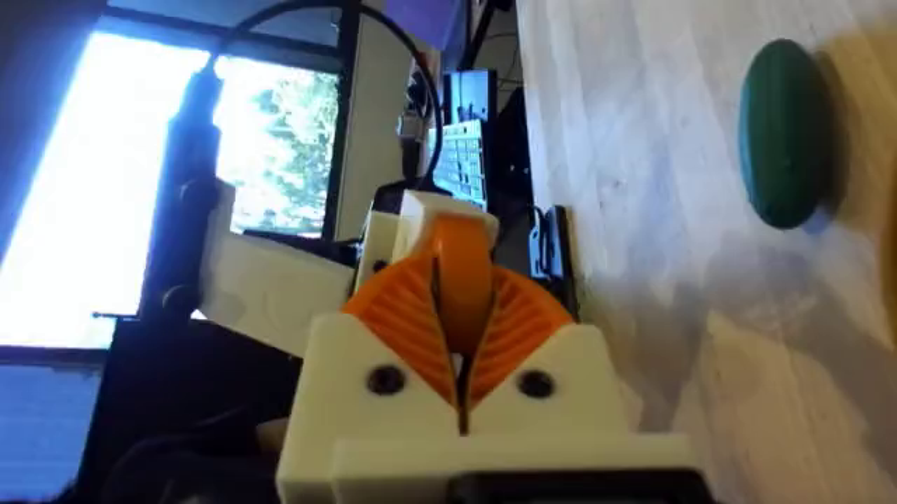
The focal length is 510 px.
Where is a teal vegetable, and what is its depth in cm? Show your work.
Location: (782, 133)
Endpoints: (789, 39), (789, 228)
Apparent span = 228 - 39 = 189 px
Real span: about 8.7 cm
Depth = focal length * real span / apparent span = 510 * 8.7 / 189 = 23.5 cm
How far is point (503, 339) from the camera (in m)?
0.135
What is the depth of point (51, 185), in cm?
235.2
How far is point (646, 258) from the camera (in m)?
0.352
